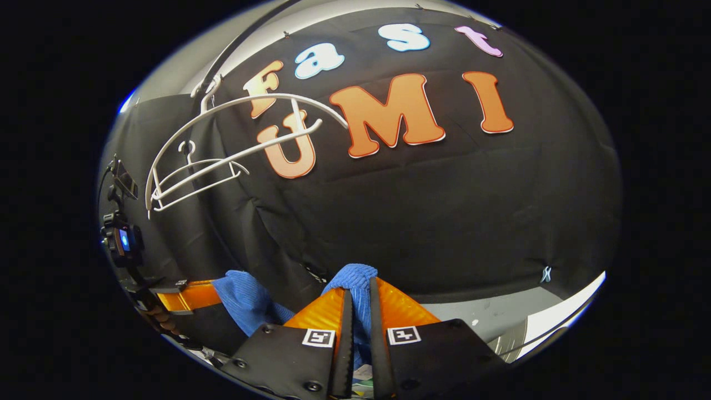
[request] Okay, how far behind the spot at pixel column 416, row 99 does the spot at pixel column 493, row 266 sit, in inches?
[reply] 7.0 inches
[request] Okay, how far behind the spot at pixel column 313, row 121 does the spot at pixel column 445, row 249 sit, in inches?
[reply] 3.9 inches
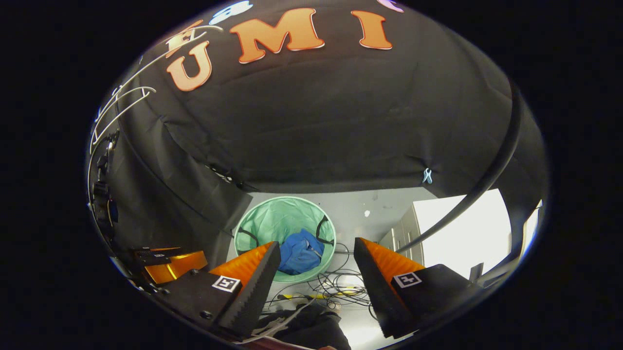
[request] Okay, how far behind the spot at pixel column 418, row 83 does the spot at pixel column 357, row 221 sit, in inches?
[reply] 23.1 inches
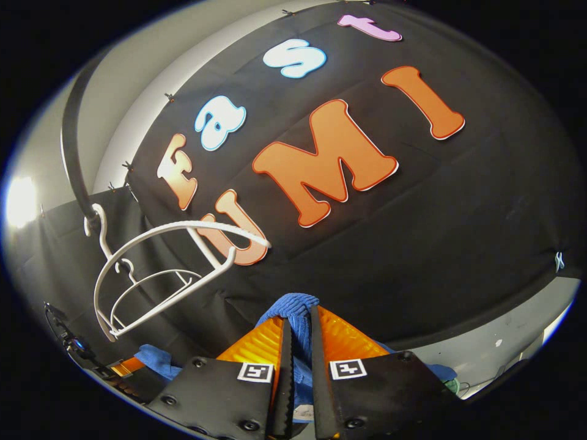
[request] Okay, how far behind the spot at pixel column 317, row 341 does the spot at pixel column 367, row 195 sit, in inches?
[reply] 18.0 inches
